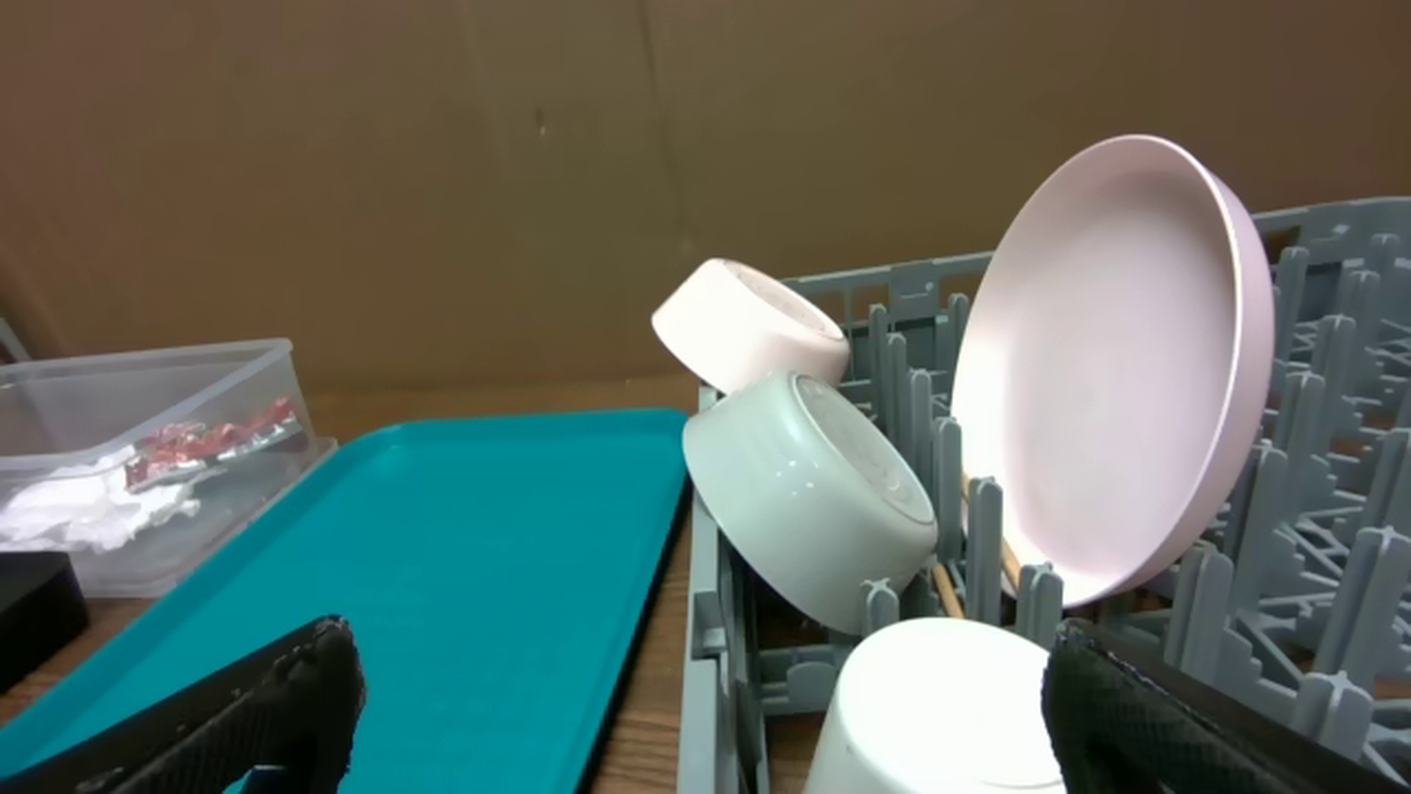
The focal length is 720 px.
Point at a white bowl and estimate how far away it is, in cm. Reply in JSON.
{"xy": [810, 492], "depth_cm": 25.5}
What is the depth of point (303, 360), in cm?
75.6
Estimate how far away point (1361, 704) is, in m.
0.200
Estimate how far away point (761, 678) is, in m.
0.314
